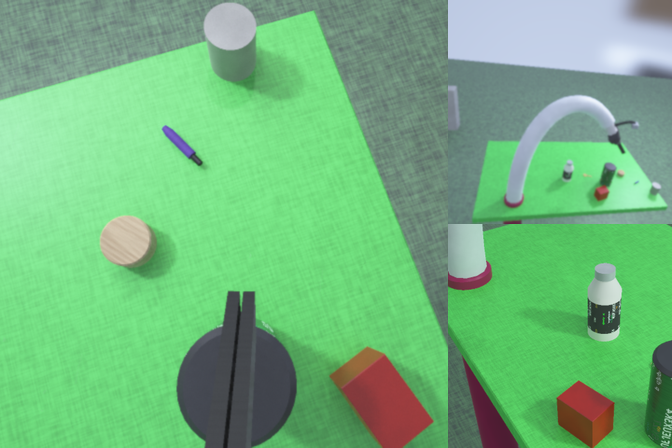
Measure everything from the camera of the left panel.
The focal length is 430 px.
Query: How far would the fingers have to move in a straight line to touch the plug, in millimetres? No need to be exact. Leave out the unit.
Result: 257
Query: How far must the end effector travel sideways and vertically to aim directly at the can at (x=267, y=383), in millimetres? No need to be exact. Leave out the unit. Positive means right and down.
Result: +7, +92
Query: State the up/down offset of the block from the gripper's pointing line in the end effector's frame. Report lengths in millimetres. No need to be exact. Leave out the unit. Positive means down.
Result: +158
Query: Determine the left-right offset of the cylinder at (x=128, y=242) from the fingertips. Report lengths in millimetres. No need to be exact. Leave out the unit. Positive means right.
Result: -105
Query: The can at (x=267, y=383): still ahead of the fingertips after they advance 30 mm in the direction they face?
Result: yes
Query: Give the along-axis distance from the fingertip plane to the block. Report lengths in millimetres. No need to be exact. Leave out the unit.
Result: 93
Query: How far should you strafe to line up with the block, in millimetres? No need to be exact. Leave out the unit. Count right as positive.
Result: +86
